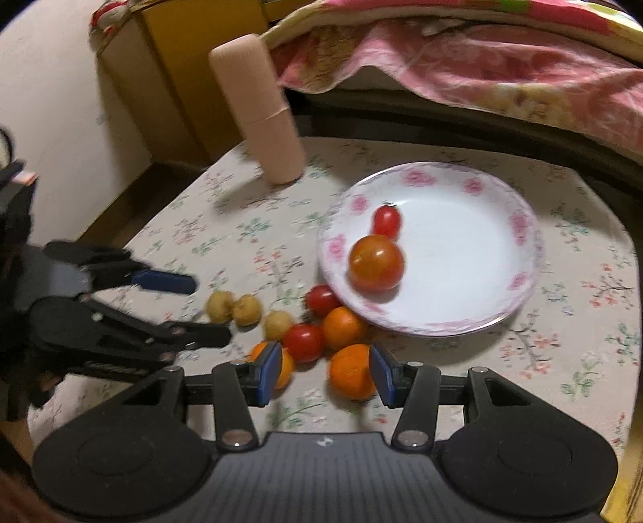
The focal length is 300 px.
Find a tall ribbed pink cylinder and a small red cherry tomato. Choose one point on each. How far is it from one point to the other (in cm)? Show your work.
Tall ribbed pink cylinder: at (257, 108), depth ≈ 27.4 cm
Small red cherry tomato: at (387, 221), depth ≈ 25.0 cm
Gap in the image plane ≈ 18.0 cm
Depth gap = 27.4 - 25.0 = 2.4 cm
Total distance = √(gap in the image plane² + depth gap²) = √(18.0² + 2.4²) = 18.2 cm
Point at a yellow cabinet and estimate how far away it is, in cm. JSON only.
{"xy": [168, 60], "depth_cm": 49.5}
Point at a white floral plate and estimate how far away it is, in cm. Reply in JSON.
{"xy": [526, 249], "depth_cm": 19.4}
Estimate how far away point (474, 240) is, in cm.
23.4
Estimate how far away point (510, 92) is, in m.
0.181
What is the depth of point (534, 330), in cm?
18.1
